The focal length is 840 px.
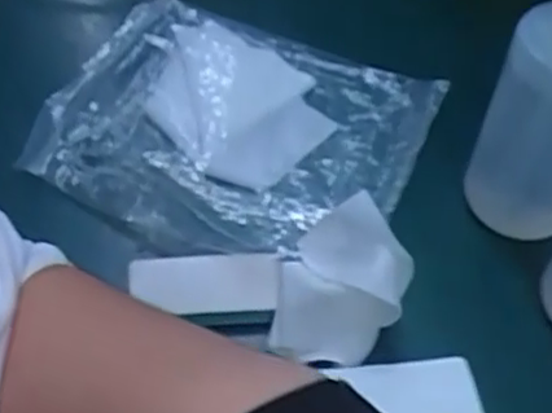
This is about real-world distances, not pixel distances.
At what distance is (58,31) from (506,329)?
0.402 m

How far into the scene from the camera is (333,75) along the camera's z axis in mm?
609

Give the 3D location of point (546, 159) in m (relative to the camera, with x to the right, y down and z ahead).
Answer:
(0.160, -0.028, 0.495)

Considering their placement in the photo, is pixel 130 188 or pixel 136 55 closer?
pixel 130 188

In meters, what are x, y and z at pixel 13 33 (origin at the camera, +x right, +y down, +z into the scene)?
(-0.208, -0.137, 0.657)

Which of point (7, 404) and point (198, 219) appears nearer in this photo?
point (7, 404)

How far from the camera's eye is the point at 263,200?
52.8 centimetres

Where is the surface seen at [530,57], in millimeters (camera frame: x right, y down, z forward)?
(135, -79, 441)

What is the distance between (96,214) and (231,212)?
0.290 ft

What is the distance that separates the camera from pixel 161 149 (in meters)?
0.563

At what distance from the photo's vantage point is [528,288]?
1.685ft

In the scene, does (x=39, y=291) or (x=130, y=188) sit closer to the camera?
(x=39, y=291)

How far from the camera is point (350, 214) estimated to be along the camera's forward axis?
46.1 centimetres

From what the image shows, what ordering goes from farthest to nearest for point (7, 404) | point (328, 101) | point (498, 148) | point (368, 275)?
point (328, 101), point (498, 148), point (368, 275), point (7, 404)

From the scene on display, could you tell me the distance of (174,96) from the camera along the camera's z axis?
1.930ft

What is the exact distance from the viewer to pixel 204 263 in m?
0.498

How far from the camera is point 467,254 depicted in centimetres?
53.2

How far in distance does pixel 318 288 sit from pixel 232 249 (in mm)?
63

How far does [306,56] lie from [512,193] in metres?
0.187

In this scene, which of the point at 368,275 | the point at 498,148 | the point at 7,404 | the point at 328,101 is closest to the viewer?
the point at 7,404

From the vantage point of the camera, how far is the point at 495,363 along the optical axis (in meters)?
0.513

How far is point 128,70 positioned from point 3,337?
0.306m

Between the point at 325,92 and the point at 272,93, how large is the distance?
0.128ft
